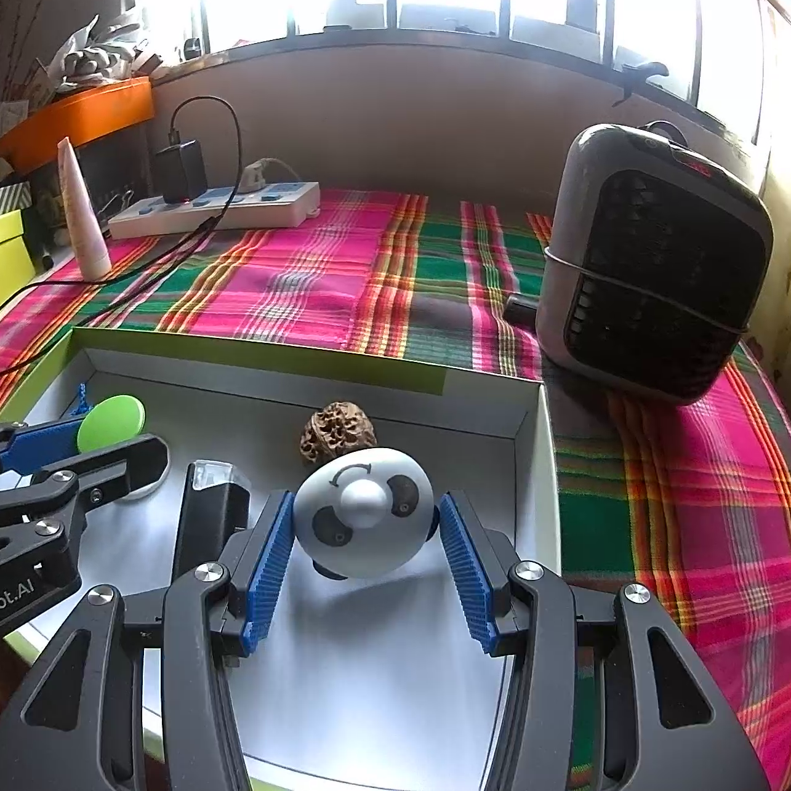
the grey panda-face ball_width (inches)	1.7
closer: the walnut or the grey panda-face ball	grey panda-face ball
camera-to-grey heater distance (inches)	4.6
